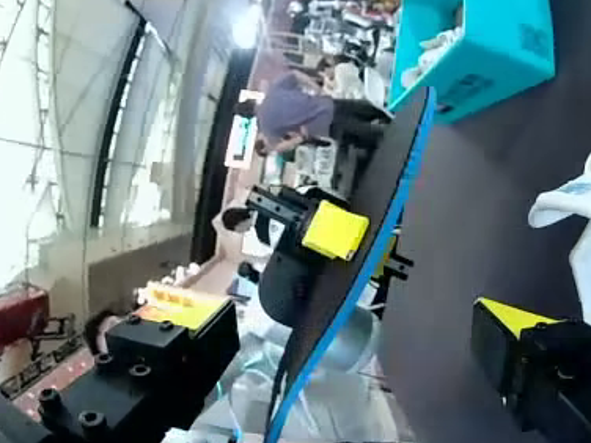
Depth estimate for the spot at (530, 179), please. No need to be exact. Its depth is about 35 cm.
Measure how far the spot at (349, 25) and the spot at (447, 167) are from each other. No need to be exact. It comes to 439 cm.
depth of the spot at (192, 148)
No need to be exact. Maybe 676 cm.
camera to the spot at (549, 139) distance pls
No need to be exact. That's 31 cm.
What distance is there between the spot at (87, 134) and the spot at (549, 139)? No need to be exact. roughly 673 cm
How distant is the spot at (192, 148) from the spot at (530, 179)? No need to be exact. Estimated: 706 cm.
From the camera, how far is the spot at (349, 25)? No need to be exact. It's about 408 cm away.
